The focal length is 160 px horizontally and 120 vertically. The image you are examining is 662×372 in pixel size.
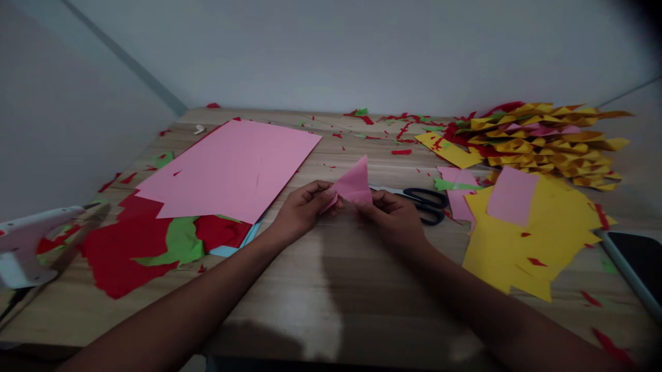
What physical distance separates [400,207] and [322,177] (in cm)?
16.2

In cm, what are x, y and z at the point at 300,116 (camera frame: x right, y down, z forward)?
(-8.1, -24.6, 43.8)

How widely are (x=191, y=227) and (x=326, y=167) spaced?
0.26 m

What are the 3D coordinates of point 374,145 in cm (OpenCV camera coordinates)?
(10.3, -12.1, 37.9)

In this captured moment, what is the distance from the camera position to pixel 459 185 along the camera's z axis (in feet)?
1.00

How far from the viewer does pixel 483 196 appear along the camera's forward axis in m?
0.30

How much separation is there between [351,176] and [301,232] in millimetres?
116

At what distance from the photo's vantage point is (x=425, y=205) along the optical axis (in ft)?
0.93

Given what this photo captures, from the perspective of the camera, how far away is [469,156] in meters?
0.36

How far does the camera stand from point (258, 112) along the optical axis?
452 millimetres

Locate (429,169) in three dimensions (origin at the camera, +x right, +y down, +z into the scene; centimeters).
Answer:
(20.6, -4.0, 33.8)

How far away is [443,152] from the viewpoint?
0.37 metres

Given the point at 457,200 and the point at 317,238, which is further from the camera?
the point at 457,200

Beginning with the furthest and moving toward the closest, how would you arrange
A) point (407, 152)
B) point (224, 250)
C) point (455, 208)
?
point (407, 152), point (455, 208), point (224, 250)

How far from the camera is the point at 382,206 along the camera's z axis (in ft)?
0.79

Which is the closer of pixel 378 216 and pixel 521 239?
pixel 378 216

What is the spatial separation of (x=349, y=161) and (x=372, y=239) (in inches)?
8.04

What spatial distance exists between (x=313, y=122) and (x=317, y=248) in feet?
1.28

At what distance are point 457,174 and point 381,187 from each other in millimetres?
170

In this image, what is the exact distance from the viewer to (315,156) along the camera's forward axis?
0.36 metres

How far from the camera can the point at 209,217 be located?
0.26 m

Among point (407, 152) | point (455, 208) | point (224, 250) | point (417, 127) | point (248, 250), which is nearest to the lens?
point (248, 250)
